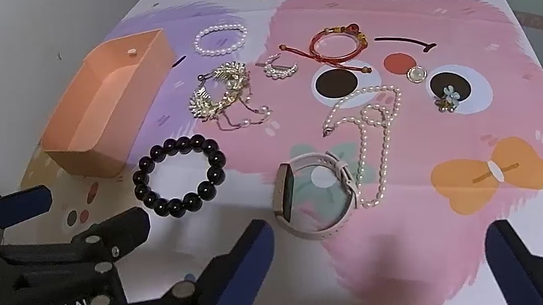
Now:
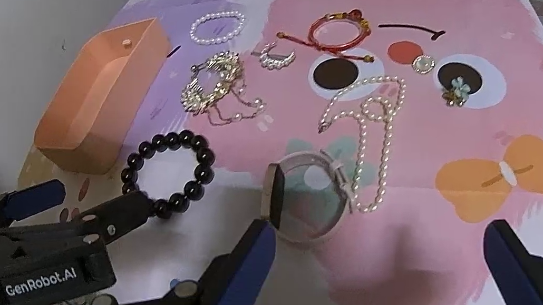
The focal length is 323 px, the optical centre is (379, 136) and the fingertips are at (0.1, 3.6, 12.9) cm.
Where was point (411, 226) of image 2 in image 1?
[410, 220]
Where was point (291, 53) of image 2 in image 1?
[294, 65]
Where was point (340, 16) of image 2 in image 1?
[338, 29]
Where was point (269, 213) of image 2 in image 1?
[282, 208]
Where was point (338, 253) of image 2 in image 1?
[344, 243]
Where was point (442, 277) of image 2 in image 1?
[438, 265]
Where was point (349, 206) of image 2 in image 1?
[354, 201]
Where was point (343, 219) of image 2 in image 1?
[349, 213]
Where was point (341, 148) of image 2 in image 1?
[344, 150]
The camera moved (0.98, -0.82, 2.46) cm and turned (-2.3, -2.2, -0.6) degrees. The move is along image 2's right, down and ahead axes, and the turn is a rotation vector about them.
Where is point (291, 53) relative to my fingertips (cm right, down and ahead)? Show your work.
Same point in image 1: (294, 65)
Lens distortion: too large to triangulate
Estimated depth ≈ 29.9 cm
Right of the camera ≈ -8.6 cm
Down from the camera ≈ -8.0 cm
Offset = (right, down, depth) - fingertips = (-8.6, -8.0, 29.9) - (0.1, 3.6, 12.9) = (-8.7, -11.6, 17.0) cm
Would closing now pinch that exact spot? no
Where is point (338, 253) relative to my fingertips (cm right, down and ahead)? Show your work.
Same point in image 1: (344, 243)
Lens distortion: small
Without the rotation = (344, 243) rotated by (2.3, 2.2, 0.6) degrees = (356, 228)
Parallax in y = 228 - 253 = -25 px
Pixels from centre = 228 - 136 = 92 px
Depth = (focal length · move down - pixels from centre · move ahead) / parallax = (323 · (-0.82) - 92 · 2.46) / (-25) = (-264.86 - 226.32) / (-25) = -491.18 / (-25) = 19.6 cm
Right of the camera ≈ -2.6 cm
Down from the camera ≈ 7.5 cm
Offset = (right, down, depth) - fingertips = (-2.6, 7.5, 19.6) - (0.1, 3.6, 12.9) = (-2.7, 3.9, 6.7) cm
Would closing now pinch that exact spot? no
